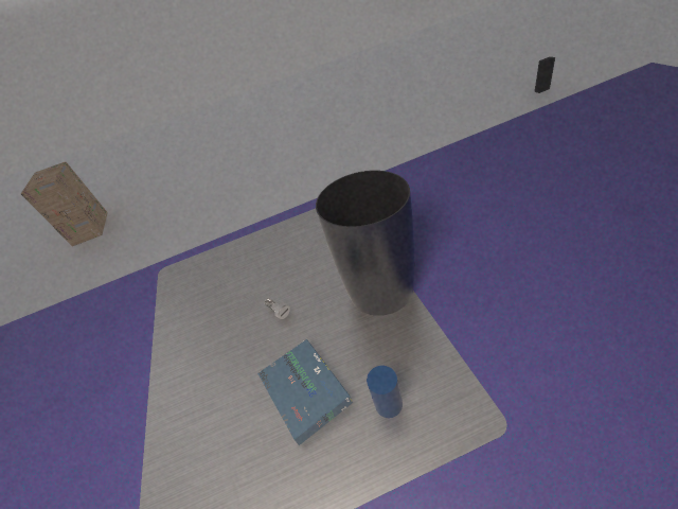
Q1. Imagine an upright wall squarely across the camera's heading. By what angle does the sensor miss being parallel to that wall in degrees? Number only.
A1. 42

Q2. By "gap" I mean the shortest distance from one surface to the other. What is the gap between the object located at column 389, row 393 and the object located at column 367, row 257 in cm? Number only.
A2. 8.5

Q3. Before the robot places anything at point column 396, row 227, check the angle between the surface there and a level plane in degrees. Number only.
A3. 90

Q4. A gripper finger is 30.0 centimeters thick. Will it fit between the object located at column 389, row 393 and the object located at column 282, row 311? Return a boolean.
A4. false

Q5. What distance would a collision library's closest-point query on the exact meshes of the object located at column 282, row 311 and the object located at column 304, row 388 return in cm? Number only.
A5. 5.5

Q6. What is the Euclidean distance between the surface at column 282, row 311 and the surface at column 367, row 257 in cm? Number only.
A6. 14.8

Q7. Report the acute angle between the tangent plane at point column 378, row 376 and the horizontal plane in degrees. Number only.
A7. 0

